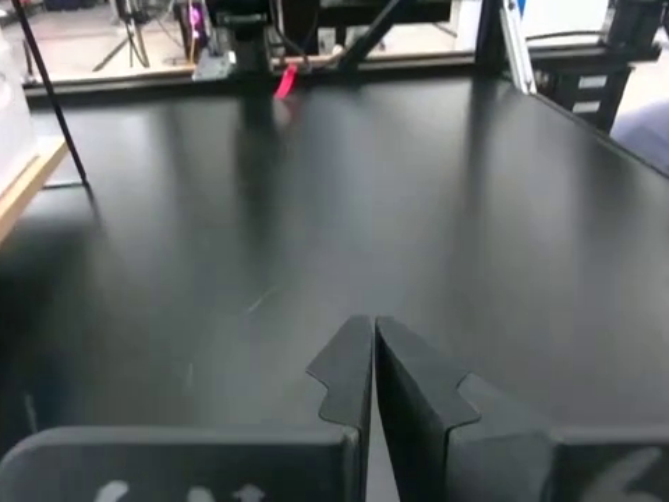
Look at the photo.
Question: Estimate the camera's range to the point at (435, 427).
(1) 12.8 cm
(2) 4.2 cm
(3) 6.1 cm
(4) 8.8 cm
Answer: (3)

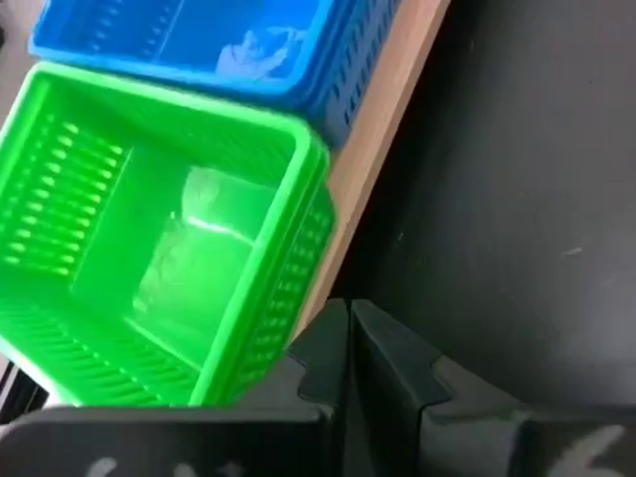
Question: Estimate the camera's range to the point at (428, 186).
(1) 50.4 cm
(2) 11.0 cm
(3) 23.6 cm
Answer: (3)

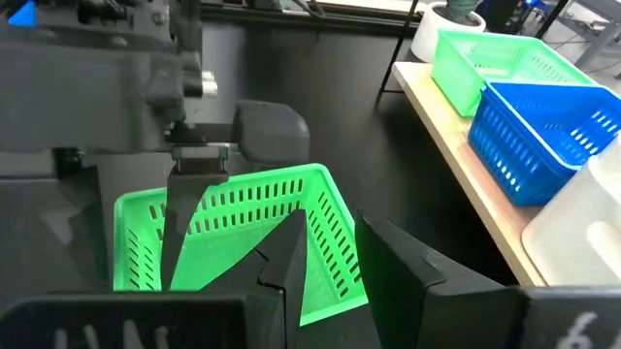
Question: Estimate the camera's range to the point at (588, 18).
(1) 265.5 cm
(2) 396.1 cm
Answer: (1)

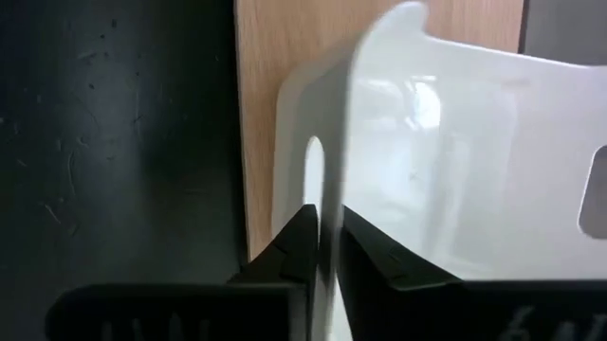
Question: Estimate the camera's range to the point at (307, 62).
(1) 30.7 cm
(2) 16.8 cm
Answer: (2)

